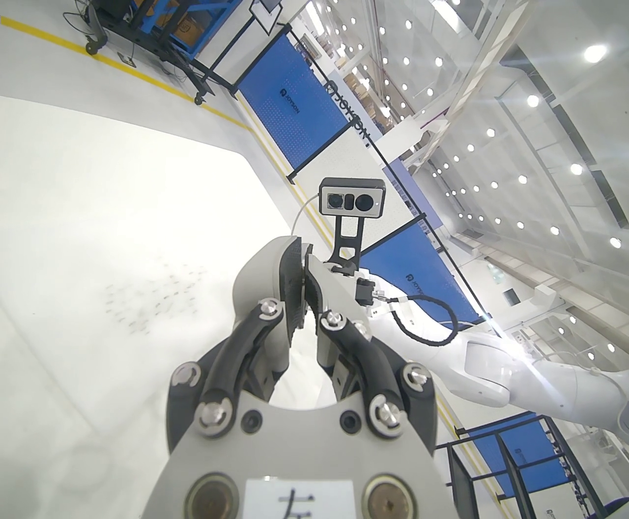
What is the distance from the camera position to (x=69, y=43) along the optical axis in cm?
125.0

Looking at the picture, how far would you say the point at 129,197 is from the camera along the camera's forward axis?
31.8 cm

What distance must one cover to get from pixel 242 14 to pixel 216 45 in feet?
1.421

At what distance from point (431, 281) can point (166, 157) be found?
3.428m

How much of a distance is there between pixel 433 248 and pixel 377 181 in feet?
10.611

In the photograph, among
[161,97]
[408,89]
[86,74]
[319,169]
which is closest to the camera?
[86,74]

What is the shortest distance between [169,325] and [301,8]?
13.410 feet

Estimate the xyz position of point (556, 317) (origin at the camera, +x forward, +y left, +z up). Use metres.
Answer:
(4.224, -4.858, -1.110)

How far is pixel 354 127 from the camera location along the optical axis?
294.1cm

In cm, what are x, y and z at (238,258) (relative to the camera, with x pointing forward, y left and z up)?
(45.7, 13.0, 0.4)

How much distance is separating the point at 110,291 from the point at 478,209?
23.664 ft

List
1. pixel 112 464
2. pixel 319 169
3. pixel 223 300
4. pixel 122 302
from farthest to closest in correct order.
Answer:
pixel 319 169
pixel 223 300
pixel 122 302
pixel 112 464

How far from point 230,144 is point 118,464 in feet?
8.796

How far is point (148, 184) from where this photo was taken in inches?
14.10

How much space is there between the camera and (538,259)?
492.2 cm

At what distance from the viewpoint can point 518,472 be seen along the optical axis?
1520 millimetres

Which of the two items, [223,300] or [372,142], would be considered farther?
[372,142]

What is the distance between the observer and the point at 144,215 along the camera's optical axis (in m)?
0.326

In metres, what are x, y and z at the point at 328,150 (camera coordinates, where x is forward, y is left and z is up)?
(3.135, -0.302, 1.471)

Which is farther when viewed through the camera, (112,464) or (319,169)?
(319,169)

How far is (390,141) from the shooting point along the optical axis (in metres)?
4.937

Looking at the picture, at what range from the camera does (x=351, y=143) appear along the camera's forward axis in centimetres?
301.4
